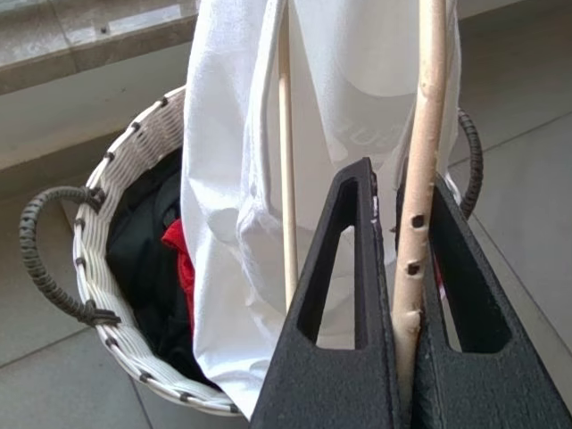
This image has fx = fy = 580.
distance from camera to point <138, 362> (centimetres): 53
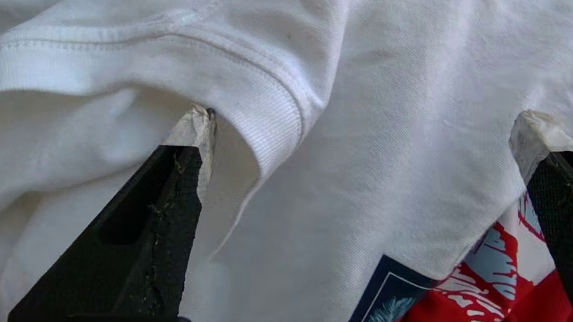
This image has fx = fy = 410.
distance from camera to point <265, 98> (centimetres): 13
